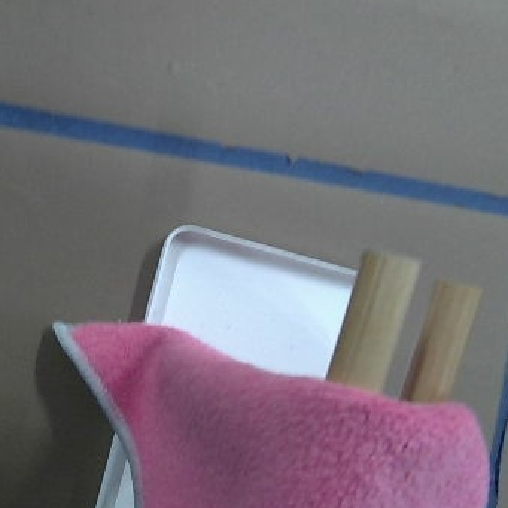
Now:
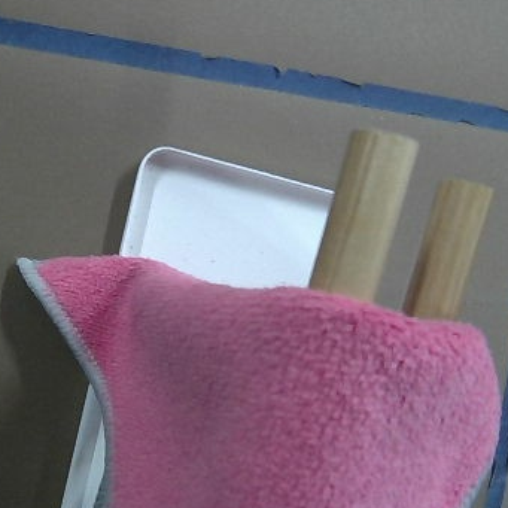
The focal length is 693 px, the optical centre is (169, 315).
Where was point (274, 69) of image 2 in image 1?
[286, 158]
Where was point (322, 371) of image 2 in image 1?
[340, 452]
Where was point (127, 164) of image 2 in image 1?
[153, 240]
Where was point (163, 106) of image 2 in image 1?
[187, 189]
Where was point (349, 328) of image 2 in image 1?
[362, 417]
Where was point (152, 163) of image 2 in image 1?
[177, 239]
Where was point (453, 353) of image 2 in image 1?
[449, 434]
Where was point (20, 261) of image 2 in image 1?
[55, 326]
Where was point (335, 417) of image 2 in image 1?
[350, 491]
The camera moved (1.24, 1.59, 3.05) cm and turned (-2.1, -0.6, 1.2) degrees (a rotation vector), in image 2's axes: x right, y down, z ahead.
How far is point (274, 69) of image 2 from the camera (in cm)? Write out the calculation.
In image 1: (286, 158)
Lens distortion: small
Corrected for the turn = (286, 158) rotated by (2.1, 0.6, -1.2) degrees = (291, 128)
Shift in y = 128 − 69 = 59 px
Pixels from centre = 128 − 315 = -187 px
Depth = (focal length × move down − pixels from centre × move ahead) ÷ shift = (693 × 1.59 − (-187) × 3.05) ÷ 59 = (1101.87 − (-570.35)) ÷ 59 = 1672.22 ÷ 59 = 28.3 cm
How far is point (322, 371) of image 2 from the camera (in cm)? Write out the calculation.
In image 1: (340, 452)
Lens distortion: small
Corrected for the turn = (340, 452) rotated by (2.1, 0.6, -1.2) degrees = (349, 422)
Shift in y = 422 − 371 = 51 px
Pixels from centre = 422 − 315 = 107 px
Depth = (focal length × move down − pixels from centre × move ahead) ÷ shift = (693 × 1.59 − 107 × 3.05) ÷ 51 = (1101.87 − 326.35) ÷ 51 = 775.52 ÷ 51 = 15.2 cm
